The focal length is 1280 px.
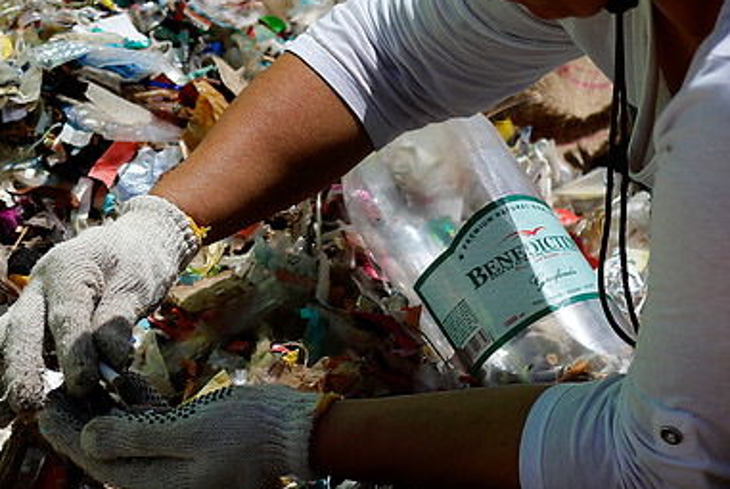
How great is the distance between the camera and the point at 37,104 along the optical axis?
9.17 ft

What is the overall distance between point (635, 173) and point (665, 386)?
21.2 inches

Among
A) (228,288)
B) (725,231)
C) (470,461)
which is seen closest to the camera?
(725,231)

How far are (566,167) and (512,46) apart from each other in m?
0.96

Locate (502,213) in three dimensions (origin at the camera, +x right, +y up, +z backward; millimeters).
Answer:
(250, 58, -2399)

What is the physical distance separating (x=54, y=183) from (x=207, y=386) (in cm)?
65

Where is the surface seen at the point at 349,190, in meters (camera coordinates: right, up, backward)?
(-0.04, 0.12, -2.83)

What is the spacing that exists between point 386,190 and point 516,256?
575 millimetres

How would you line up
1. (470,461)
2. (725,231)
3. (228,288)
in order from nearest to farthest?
(725,231)
(470,461)
(228,288)

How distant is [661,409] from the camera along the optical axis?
5.38ft

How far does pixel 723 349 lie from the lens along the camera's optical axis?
1.56m

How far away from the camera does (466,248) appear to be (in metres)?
2.43

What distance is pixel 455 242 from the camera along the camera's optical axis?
2452mm

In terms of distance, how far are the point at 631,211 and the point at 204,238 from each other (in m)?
1.14

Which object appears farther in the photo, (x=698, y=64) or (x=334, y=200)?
(x=334, y=200)

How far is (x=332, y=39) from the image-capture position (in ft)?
7.76

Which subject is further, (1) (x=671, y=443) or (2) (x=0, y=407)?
(2) (x=0, y=407)

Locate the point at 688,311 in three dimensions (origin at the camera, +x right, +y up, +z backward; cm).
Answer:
(38, -8, -157)

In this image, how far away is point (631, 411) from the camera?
1693 millimetres

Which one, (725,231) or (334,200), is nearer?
(725,231)

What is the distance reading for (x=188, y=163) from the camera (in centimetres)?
228

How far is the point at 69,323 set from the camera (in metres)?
1.99

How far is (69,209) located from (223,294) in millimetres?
447
